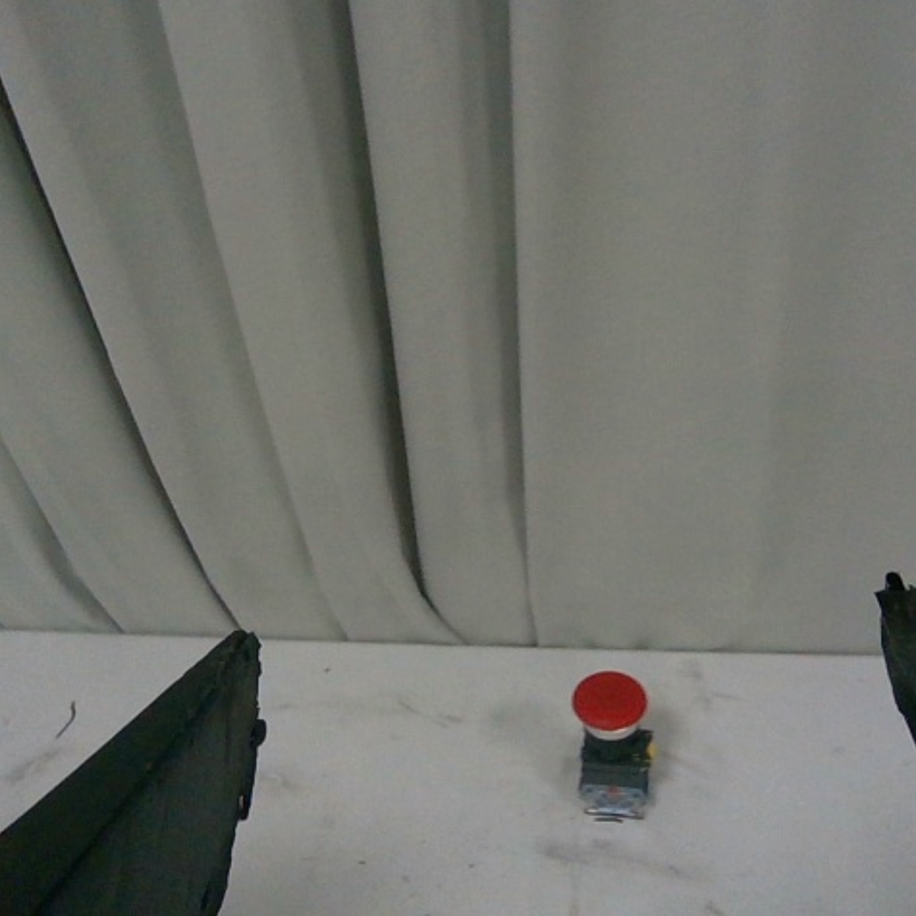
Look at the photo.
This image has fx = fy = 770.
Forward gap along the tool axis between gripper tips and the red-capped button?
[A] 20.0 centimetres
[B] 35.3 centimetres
A
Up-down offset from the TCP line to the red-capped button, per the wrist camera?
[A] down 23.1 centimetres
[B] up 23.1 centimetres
A
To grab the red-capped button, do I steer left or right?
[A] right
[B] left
A
